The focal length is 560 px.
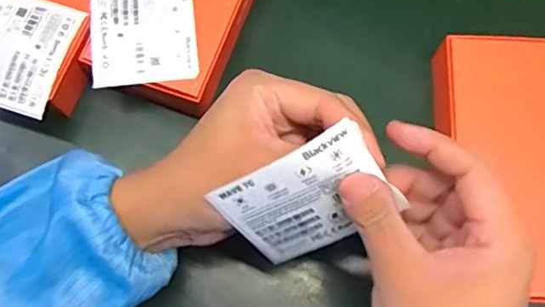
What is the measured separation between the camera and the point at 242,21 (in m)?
0.431

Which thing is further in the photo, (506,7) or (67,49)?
(506,7)

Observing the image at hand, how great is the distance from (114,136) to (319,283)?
0.619 feet

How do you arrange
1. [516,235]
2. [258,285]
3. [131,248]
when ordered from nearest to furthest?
1. [516,235]
2. [131,248]
3. [258,285]

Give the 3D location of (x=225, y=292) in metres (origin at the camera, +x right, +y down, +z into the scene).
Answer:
(-0.033, 0.097, 0.390)

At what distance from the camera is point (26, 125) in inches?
16.47

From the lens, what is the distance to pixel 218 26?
395 millimetres

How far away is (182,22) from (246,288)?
192mm

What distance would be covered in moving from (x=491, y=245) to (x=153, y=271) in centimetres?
18.3

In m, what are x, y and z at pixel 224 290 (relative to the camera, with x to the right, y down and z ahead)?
(-0.033, 0.095, 0.391)

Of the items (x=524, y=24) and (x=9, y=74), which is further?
(x=524, y=24)

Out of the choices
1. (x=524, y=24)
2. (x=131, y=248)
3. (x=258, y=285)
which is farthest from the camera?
(x=524, y=24)

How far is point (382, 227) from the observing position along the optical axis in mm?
264

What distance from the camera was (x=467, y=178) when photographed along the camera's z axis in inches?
10.42

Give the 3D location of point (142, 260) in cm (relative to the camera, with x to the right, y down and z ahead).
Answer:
(-7.3, 6.0, 31.5)

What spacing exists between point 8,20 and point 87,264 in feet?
0.649

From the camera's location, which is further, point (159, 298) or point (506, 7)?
point (506, 7)

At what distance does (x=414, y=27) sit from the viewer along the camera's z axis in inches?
17.03

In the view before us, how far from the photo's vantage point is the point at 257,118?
286 millimetres

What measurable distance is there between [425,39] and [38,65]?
0.283 m

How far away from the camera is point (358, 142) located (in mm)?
264

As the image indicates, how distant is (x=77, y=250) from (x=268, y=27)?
230 millimetres

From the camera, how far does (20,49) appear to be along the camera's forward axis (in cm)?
39.1
